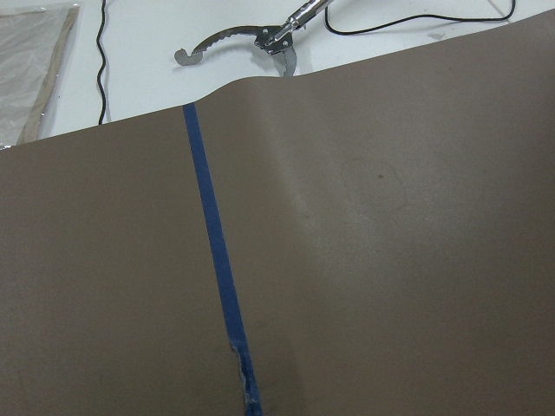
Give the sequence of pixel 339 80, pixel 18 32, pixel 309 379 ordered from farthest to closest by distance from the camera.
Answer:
pixel 18 32 > pixel 339 80 > pixel 309 379

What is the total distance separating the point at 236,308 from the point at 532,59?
31.0 centimetres

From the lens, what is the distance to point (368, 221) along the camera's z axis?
0.873 feet

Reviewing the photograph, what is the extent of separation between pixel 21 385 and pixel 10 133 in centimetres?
33.9

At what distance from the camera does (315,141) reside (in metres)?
0.30

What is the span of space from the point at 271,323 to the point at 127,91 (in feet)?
1.25

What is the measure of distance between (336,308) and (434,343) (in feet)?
0.18

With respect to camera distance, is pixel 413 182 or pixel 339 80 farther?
pixel 339 80

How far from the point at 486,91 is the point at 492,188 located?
92 millimetres

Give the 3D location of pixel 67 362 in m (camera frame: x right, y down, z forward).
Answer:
(-0.123, 0.089, 0.236)

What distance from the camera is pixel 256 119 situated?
0.32 m

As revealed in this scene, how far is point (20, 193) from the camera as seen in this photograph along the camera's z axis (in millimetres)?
300

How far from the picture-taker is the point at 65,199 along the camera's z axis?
29.4 centimetres

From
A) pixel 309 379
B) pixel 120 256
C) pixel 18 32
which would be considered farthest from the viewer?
pixel 18 32

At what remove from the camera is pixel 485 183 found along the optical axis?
0.27 m

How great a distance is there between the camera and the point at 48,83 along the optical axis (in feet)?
1.66

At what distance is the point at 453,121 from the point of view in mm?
304

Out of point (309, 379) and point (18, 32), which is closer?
point (309, 379)

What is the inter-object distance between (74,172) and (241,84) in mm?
149

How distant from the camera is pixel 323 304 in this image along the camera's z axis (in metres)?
0.24

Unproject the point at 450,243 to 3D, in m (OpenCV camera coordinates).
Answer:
(0.109, 0.021, 0.254)

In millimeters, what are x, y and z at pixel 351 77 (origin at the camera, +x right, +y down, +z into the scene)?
(61, -110, 335)

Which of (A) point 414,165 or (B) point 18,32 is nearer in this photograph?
(A) point 414,165
